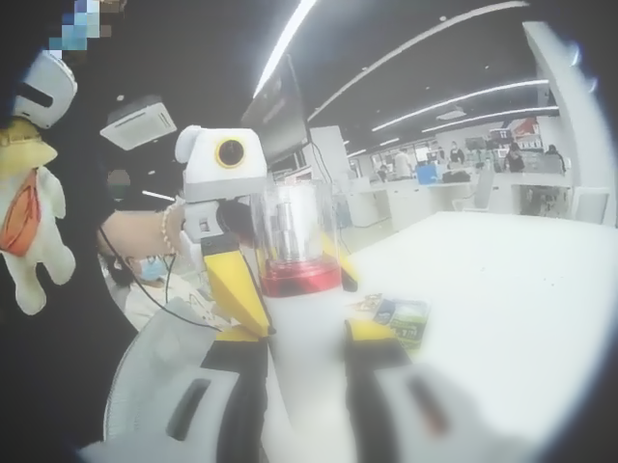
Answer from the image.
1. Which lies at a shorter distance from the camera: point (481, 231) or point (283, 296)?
point (283, 296)
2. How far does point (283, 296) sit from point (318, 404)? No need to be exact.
about 65 mm
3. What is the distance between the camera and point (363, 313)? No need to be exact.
about 416 mm
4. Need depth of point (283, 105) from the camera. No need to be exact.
about 629 mm
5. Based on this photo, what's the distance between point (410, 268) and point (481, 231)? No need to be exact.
about 406 mm
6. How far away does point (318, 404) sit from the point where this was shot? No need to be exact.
about 78 mm
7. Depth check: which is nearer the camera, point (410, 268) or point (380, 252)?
point (410, 268)
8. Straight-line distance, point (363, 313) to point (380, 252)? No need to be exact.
about 367 mm
